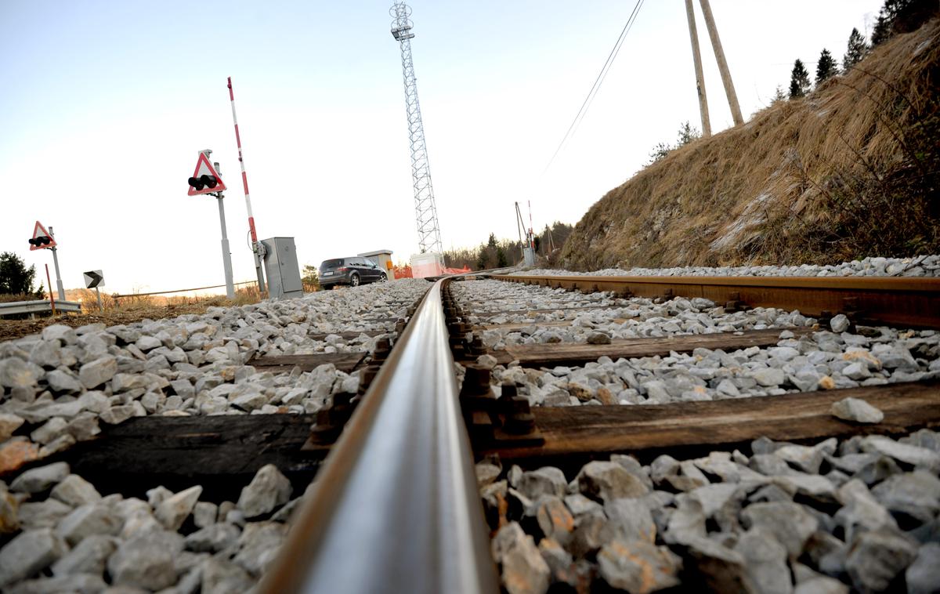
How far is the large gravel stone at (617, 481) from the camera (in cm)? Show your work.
Opposite edges: (578, 484), (645, 484)
True span ≈ 13.0 cm
Apparent span = 645 − 578 = 67 px
Focal length ≈ 450 px
Depth = focal length × true span ÷ apparent span = 450 × 13.0 ÷ 67 = 87.3 cm
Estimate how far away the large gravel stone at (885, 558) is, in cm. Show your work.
Opposite edges: (846, 560), (913, 560)
True span ≈ 9.0 cm
Apparent span = 913 − 846 = 67 px
Depth = focal length × true span ÷ apparent span = 450 × 9.0 ÷ 67 = 60.4 cm
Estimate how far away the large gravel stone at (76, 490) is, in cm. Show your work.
Opposite edges: (60, 481), (100, 500)
True span ≈ 9.3 cm
Apparent span = √((100 − 60)² + (500 − 481)²) = 44 px
Depth = focal length × true span ÷ apparent span = 450 × 9.3 ÷ 44 = 95.1 cm
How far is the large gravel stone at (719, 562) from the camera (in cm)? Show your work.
Opposite edges: (689, 544), (759, 593)
True span ≈ 11.6 cm
Apparent span = √((759 − 689)² + (593 − 544)²) = 85 px
Depth = focal length × true span ÷ apparent span = 450 × 11.6 ÷ 85 = 61.4 cm
